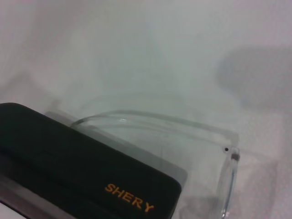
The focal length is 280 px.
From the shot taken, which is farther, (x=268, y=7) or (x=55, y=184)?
(x=268, y=7)

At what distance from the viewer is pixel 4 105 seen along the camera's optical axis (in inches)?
8.53

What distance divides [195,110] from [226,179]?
0.190 feet

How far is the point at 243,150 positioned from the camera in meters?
0.21

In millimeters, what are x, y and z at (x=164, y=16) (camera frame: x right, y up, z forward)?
(14, 86, 254)

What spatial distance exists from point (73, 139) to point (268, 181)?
0.15 metres

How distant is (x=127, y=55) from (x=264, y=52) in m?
0.12

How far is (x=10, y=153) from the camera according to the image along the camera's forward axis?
17.4cm

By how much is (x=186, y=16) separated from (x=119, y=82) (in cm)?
8.5

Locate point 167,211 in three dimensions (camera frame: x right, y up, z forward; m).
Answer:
(0.011, -0.059, 0.163)

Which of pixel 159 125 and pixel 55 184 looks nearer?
pixel 55 184

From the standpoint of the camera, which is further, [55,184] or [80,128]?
[80,128]

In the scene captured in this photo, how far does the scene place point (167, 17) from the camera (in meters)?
0.25

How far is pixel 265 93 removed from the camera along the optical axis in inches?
8.70

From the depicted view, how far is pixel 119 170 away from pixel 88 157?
2.3 cm

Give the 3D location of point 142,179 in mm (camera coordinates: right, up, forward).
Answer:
(-4, -46, 182)

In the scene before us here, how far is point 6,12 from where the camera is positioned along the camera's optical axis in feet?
0.94

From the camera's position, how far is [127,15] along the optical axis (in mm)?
261

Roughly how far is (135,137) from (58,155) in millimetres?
67

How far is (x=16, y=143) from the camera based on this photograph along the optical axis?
0.598 ft

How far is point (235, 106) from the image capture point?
22.2 cm
